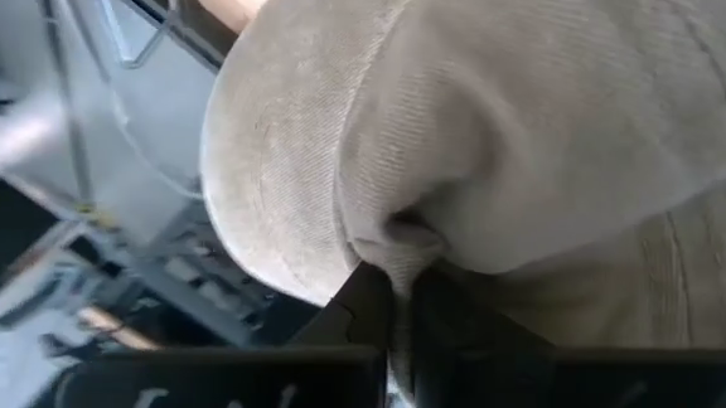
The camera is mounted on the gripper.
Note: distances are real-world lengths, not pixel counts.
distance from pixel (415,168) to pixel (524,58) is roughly 30 mm
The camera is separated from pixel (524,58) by 79 mm.
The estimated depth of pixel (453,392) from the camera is 61 mm.
